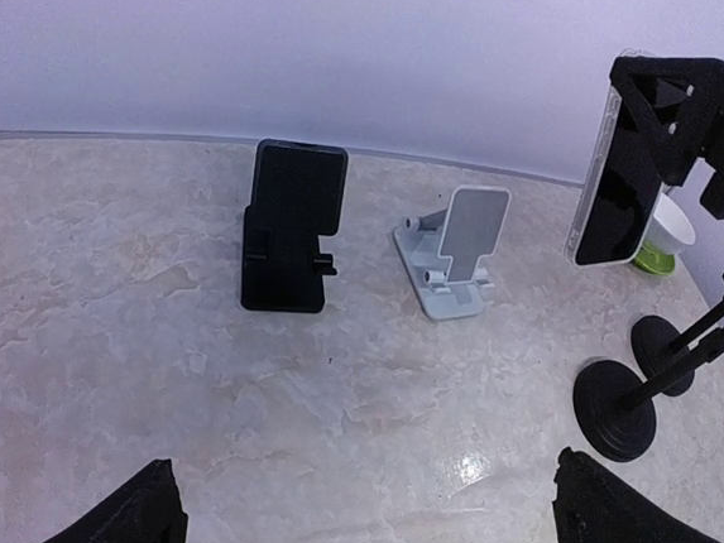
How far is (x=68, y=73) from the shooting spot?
388mm

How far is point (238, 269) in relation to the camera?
1.242 feet

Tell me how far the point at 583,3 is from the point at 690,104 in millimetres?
394

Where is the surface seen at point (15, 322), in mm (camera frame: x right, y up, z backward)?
(-276, -42, -280)

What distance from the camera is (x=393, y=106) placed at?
52.7 centimetres

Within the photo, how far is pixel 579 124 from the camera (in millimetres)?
595

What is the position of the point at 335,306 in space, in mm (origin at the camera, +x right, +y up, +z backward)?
(-23, -30, -384)

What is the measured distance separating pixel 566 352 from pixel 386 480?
0.802 feet

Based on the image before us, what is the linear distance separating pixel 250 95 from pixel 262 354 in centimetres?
30.4

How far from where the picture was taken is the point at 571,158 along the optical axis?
654 mm

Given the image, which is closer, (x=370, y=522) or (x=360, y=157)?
(x=370, y=522)

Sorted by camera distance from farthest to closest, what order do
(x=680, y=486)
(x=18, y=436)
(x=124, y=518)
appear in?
(x=680, y=486) > (x=18, y=436) > (x=124, y=518)

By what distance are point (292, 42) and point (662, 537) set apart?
493 millimetres

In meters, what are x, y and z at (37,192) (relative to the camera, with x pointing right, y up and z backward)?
(-0.322, 0.077, -0.357)

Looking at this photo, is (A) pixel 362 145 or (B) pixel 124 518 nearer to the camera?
(B) pixel 124 518

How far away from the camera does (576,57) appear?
499 mm

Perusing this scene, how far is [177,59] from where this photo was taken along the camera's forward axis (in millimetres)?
417

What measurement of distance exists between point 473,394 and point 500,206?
16.6 cm

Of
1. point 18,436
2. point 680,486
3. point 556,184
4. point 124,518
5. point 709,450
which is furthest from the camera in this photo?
point 556,184

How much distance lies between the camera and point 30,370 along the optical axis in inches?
10.40

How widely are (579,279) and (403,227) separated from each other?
9.37 inches

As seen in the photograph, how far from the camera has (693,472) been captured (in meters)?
0.374

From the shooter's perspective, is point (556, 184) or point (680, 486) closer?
point (680, 486)
